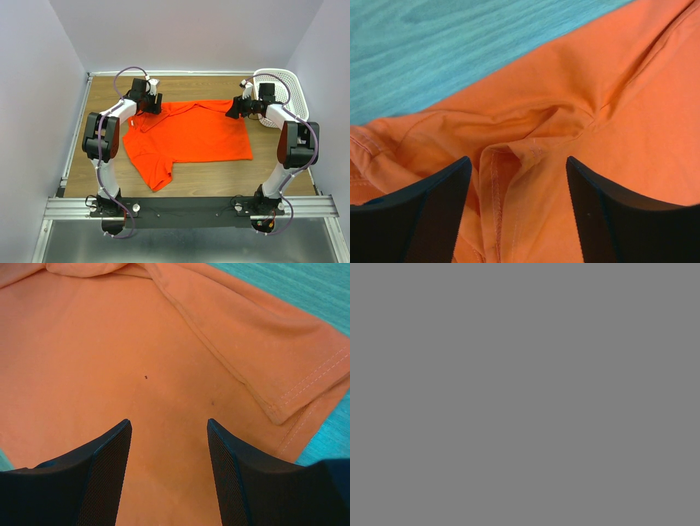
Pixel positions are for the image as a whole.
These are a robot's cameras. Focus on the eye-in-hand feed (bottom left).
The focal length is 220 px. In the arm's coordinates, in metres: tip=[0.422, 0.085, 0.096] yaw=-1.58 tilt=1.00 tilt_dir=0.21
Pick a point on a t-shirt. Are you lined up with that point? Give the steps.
T-shirt: pixel (109, 345)
Where the gripper would land if lowered vertically: (194, 420)
Error right in the image: about -0.103 m
Error up in the image: about 0.090 m
Image right, in the arm's axes = (cos(yaw), sin(yaw)) = (cos(-1.58), sin(-1.58)) = (-0.009, -1.000)
Image up, in the arm's axes = (-sin(yaw), cos(yaw)) = (1.000, -0.009)
Move = error right * image right + error up * image up = -0.103 * (-0.009, -1.000) + 0.090 * (1.000, -0.009) = (0.091, 0.102) m
Goal = tip + move = (0.422, 0.085) + (0.091, 0.102) = (0.513, 0.187) m
Length of the move = sqrt(0.091^2 + 0.102^2) = 0.137 m
Lined up (within 0.02 m)? 0.137 >= 0.02, so no
